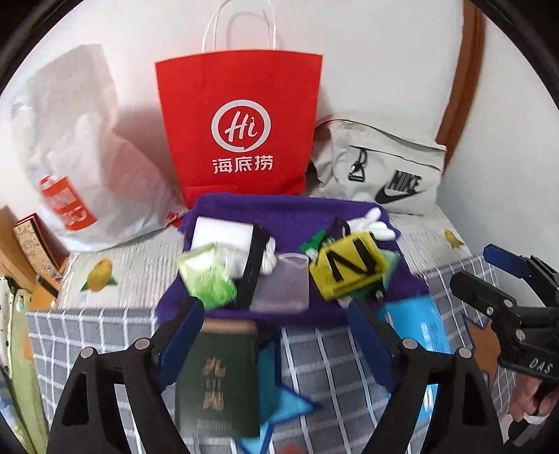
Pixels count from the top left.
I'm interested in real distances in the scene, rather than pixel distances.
est. distance the spot at pixel (198, 90) to the spot at pixel (300, 113):
14.9 cm
distance camera to the spot at pixel (222, 122):
26.3 cm
distance camera to the spot at pixel (294, 254):
31.6 cm
the spot at pixel (158, 181) distance from lens:
31.1 cm
